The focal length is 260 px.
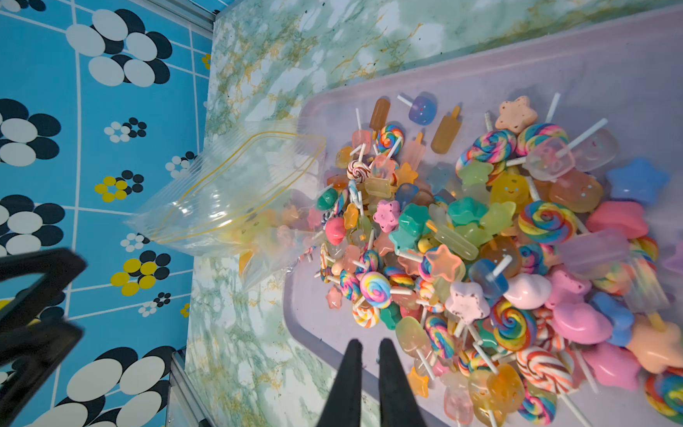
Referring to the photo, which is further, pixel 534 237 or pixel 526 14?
pixel 526 14

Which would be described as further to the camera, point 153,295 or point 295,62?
point 153,295

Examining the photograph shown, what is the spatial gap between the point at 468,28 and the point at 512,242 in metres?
0.161

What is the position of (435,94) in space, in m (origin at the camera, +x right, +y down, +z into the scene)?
(0.079, -0.092, 0.208)

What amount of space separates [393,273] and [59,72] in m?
0.650

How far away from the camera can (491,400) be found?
0.525ft

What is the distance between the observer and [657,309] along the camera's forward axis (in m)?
0.111

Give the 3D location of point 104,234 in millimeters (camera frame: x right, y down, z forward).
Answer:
(-463, 37, 554)

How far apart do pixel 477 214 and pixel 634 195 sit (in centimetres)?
7.5

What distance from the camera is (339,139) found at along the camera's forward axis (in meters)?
0.285

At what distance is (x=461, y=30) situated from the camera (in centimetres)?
19.8

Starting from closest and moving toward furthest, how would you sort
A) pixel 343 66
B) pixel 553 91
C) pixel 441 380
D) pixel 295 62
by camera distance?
pixel 553 91, pixel 441 380, pixel 343 66, pixel 295 62

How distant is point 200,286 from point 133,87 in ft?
1.291

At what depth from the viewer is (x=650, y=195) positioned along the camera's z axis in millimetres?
118

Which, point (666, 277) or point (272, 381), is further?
point (272, 381)

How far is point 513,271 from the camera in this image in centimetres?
13.7

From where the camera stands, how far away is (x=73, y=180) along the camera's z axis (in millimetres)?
513

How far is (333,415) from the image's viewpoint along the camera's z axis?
0.064 m

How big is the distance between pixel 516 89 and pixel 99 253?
0.723 meters

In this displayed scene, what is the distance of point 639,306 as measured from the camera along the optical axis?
0.113m

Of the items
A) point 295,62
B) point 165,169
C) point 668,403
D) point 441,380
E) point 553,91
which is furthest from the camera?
point 165,169

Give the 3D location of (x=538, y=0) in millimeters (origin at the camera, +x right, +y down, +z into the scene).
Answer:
(135, -136, 162)

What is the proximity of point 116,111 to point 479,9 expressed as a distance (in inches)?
25.29
